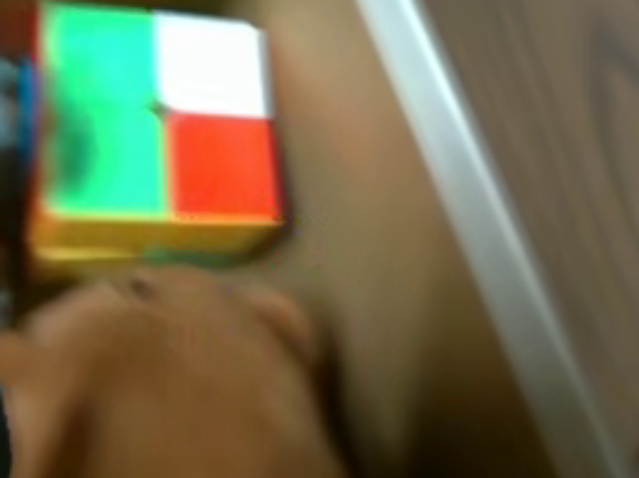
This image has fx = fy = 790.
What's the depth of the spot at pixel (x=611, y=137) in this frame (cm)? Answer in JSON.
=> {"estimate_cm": 30.4}
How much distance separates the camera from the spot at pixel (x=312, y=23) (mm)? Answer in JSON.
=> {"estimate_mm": 169}
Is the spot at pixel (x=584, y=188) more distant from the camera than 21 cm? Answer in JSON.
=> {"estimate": true}
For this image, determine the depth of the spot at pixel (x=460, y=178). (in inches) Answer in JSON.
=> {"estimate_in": 5.7}
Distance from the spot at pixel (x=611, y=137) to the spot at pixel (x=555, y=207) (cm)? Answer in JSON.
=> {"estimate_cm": 4.7}
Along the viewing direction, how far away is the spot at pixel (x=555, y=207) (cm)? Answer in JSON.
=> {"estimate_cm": 28.1}
